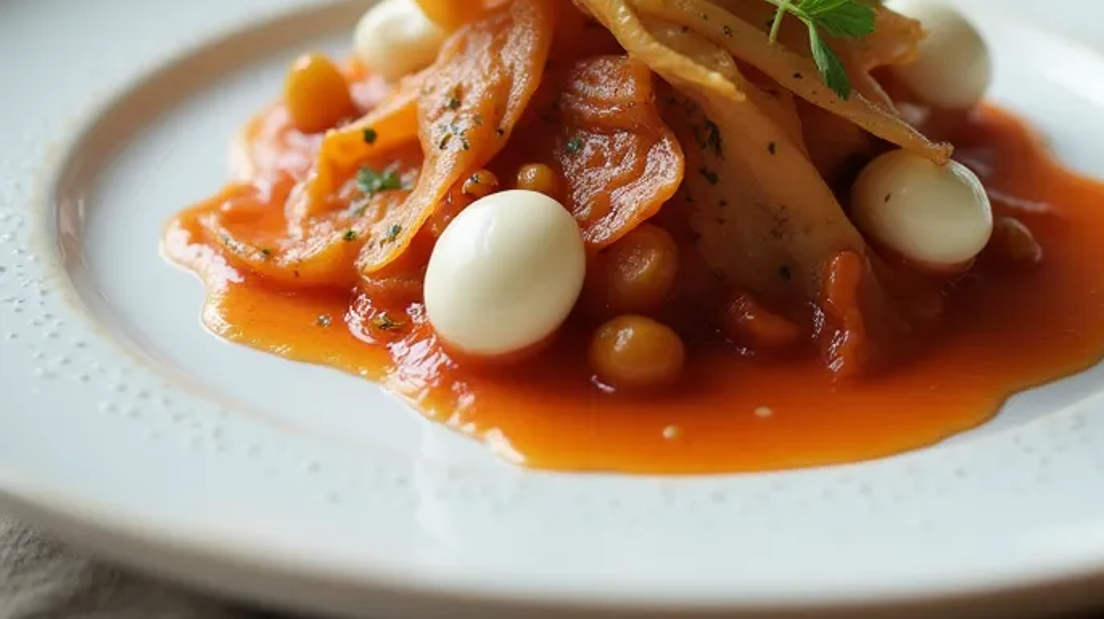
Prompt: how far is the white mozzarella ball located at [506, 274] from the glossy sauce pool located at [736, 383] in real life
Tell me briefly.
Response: ~36 mm

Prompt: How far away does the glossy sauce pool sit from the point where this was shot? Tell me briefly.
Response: About 510 mm.

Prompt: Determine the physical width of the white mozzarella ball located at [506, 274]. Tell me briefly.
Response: Around 25 mm across.

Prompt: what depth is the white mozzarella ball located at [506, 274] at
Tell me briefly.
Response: 507 mm, roughly.

